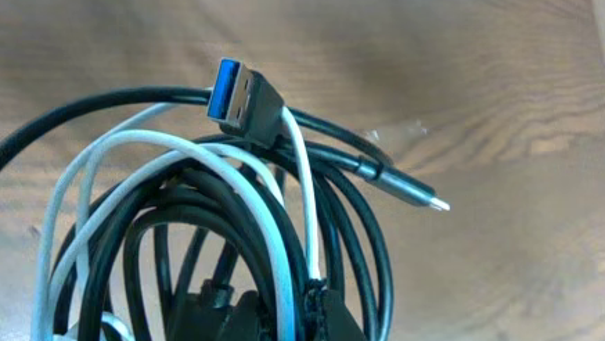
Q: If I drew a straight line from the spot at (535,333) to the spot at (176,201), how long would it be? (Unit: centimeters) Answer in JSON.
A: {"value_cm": 54.4}
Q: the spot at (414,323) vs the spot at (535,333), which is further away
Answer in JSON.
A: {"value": "spot at (535,333)"}
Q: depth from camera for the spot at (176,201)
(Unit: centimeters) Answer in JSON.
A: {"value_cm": 10.9}
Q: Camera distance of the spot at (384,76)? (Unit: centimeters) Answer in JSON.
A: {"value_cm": 44.2}
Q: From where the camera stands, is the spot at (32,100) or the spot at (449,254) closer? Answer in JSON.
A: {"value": "spot at (32,100)"}
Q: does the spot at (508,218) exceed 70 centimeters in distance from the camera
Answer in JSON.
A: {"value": false}
